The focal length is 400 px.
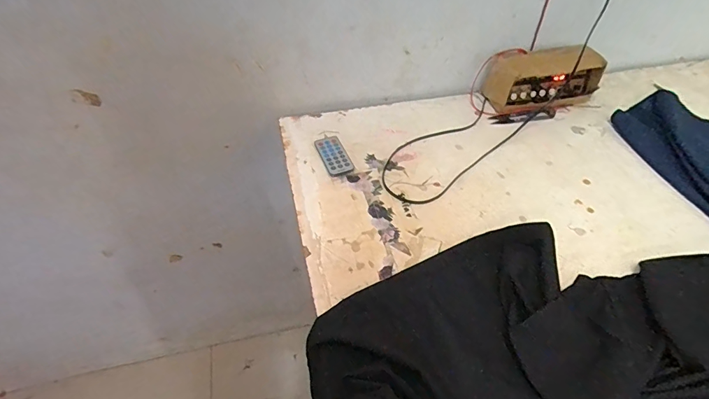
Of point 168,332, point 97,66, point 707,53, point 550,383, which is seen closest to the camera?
point 550,383

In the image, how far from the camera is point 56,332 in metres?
0.978

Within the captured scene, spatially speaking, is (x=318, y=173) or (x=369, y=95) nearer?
(x=318, y=173)

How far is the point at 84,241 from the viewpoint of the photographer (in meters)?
0.786

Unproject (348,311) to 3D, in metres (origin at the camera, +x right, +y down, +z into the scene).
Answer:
(-0.007, 0.123, 0.441)

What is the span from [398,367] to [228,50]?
478 millimetres

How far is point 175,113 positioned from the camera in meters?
0.661

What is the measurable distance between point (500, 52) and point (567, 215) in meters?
0.306

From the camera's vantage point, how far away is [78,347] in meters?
1.031

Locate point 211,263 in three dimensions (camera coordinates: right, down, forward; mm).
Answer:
(-323, 145, 908)

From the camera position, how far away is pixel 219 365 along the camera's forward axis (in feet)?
3.724

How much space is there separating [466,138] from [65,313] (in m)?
0.969

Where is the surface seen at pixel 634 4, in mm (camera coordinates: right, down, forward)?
(479, -333, 687)

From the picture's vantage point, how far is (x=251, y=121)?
69.0 cm

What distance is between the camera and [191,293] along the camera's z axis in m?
0.980

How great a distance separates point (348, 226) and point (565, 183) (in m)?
0.323

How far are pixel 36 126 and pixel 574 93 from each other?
87.1 cm

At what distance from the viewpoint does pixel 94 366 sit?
1094 mm

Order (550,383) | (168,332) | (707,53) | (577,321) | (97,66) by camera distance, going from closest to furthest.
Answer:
(550,383)
(577,321)
(97,66)
(707,53)
(168,332)

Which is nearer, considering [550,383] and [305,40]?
[550,383]

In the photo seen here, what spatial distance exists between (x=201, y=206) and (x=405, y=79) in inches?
18.49

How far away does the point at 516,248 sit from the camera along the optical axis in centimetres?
47.2

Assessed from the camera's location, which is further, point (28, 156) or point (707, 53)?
point (707, 53)
